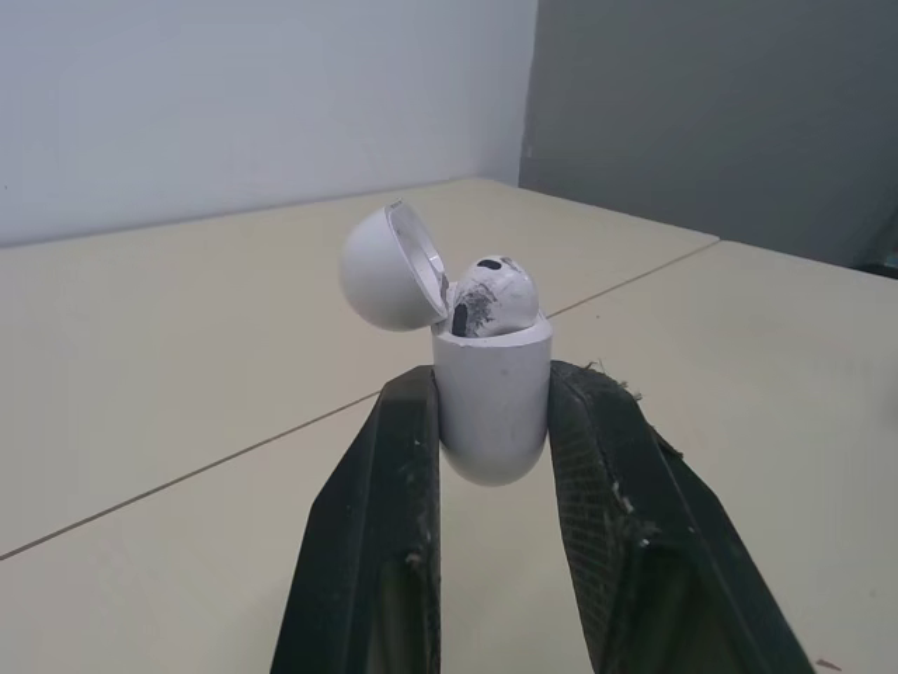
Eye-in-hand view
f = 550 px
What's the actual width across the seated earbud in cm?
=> 1.3
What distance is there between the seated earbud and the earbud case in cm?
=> 1.7
